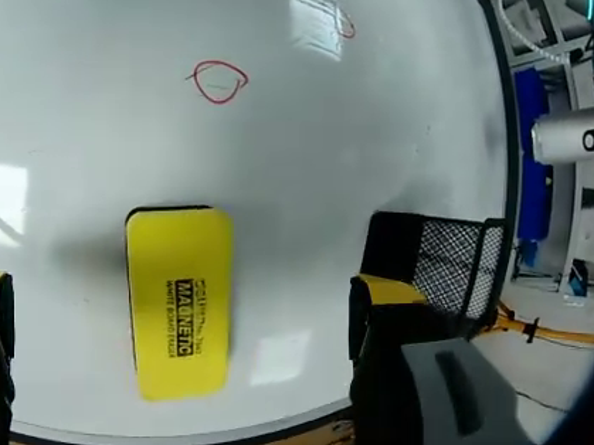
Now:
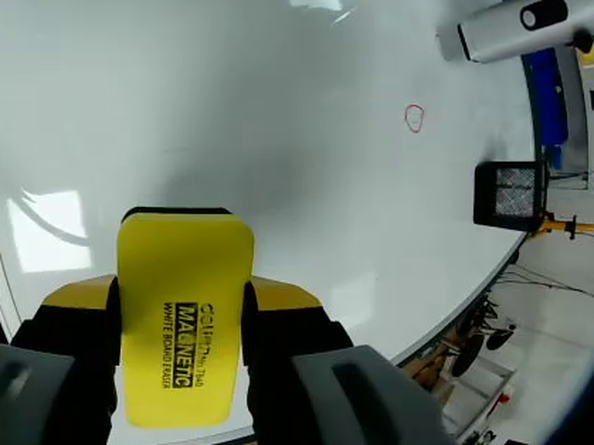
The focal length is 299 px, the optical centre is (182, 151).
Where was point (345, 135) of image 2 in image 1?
[51, 67]
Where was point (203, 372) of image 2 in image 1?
moved
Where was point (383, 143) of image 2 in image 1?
[121, 95]
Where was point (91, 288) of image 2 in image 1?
on the gripper
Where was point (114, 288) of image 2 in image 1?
on the gripper
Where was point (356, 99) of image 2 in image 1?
[91, 29]
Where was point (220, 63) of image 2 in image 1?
out of view
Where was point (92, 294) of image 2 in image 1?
on the gripper
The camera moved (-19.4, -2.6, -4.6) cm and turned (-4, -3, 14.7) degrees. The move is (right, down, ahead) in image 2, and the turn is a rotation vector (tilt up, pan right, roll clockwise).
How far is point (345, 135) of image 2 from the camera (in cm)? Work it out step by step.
Same point in image 1: (51, 67)
Lens distortion: too large to triangulate
Estimated depth ≈ 19.6 cm
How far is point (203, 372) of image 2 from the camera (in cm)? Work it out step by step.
Same point in image 1: it moved, so can't triangulate
Estimated depth ≈ 9.2 cm
